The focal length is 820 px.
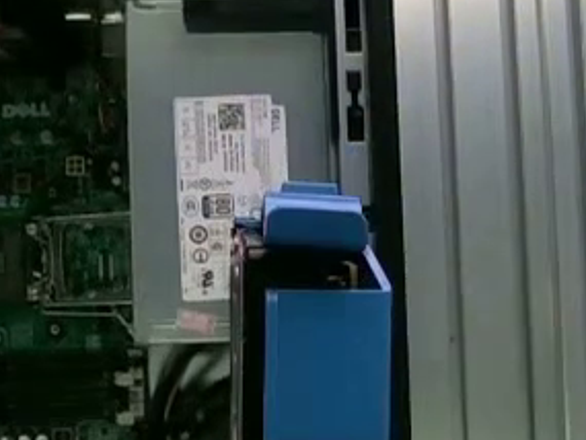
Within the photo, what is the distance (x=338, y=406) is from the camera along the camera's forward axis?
12.3 cm

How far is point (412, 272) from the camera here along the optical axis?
476 mm

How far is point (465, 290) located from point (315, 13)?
0.747 feet

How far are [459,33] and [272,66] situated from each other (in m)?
0.20

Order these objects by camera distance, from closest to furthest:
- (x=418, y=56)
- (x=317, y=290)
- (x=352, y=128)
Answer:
(x=317, y=290) → (x=352, y=128) → (x=418, y=56)

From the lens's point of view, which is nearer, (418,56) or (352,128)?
(352,128)

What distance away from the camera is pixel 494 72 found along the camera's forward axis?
479mm

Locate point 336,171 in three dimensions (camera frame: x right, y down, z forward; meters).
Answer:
(0.016, -0.019, 0.311)

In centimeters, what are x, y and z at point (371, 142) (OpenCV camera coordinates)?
(2.9, -2.9, 30.4)

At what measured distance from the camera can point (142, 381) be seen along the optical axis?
44.4 cm

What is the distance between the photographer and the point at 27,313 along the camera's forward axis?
43.9cm

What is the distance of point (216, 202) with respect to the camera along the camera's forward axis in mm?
310

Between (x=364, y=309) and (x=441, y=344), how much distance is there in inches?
14.48

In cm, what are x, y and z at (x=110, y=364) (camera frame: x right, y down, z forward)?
(-10.0, 7.8, 44.3)

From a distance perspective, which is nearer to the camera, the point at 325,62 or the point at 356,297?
the point at 356,297

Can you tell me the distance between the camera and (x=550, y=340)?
484mm

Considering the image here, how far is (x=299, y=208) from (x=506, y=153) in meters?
0.38

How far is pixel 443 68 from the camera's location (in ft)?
1.56

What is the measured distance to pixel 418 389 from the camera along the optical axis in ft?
1.57

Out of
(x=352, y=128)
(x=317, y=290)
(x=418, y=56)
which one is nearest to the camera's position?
(x=317, y=290)

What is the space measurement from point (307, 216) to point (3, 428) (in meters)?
0.36

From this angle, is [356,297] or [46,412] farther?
[46,412]

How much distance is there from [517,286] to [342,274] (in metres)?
0.37
